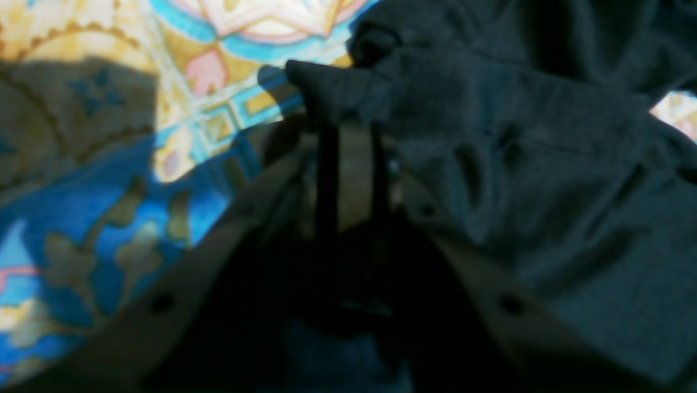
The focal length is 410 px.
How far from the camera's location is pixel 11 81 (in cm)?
9.8

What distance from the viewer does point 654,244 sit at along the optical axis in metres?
0.167

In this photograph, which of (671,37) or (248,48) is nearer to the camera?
(248,48)

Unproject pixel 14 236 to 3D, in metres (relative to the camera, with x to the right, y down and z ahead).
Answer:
(-0.087, 0.010, 0.105)

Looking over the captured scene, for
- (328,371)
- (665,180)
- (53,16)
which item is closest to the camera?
(53,16)

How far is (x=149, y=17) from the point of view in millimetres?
105

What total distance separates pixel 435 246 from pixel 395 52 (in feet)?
0.200

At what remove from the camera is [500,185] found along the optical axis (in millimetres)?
132

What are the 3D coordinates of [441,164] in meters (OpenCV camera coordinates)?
(0.028, -0.010, 0.123)

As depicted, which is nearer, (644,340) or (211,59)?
(211,59)

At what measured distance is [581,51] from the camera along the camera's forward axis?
0.127 m

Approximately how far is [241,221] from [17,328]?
7.8cm

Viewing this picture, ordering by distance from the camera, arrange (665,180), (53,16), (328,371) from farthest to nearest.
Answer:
(665,180)
(328,371)
(53,16)

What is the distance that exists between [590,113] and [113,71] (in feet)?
0.471

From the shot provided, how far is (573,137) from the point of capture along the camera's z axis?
134 mm

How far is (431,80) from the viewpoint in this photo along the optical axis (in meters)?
0.116

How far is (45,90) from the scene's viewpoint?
3.97 inches

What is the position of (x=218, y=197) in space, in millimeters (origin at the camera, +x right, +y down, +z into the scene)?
(-38, 0, 120)

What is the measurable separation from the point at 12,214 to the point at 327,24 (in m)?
0.099

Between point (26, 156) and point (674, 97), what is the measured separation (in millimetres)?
220

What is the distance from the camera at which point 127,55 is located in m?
0.105

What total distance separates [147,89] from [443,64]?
0.270ft
